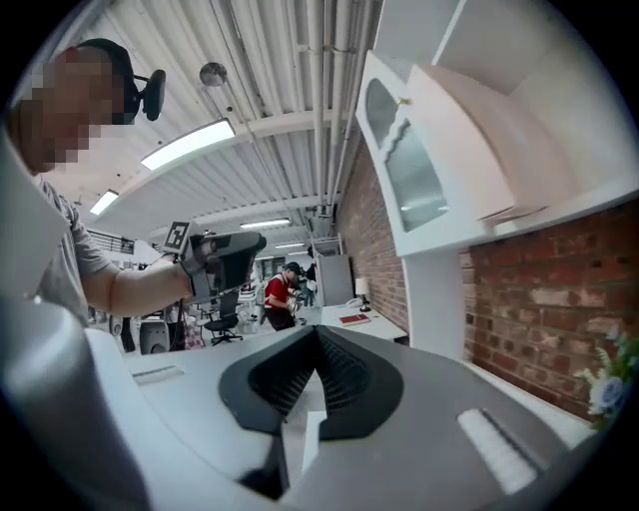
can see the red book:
yes
